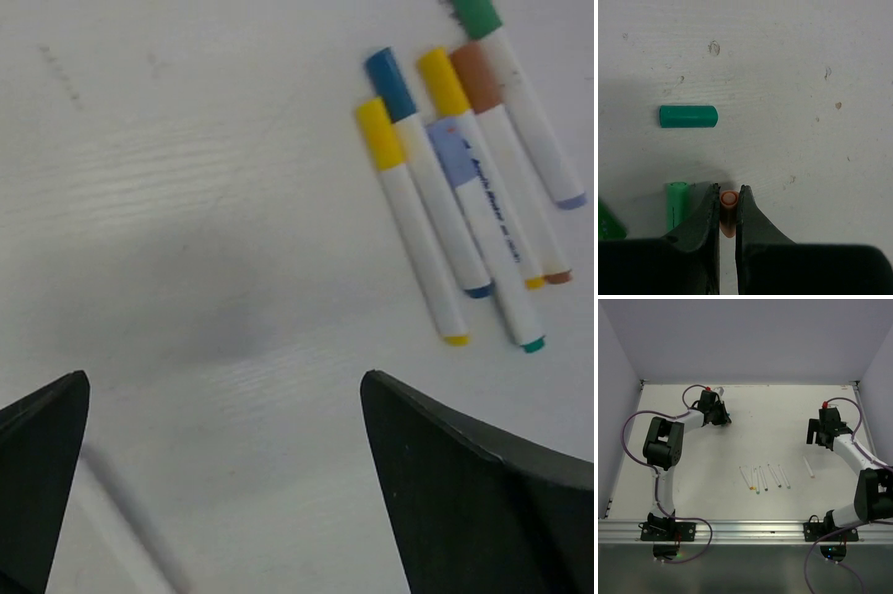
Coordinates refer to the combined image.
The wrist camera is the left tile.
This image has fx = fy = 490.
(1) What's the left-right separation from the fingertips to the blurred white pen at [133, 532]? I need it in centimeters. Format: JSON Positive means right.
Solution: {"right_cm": -4.5}
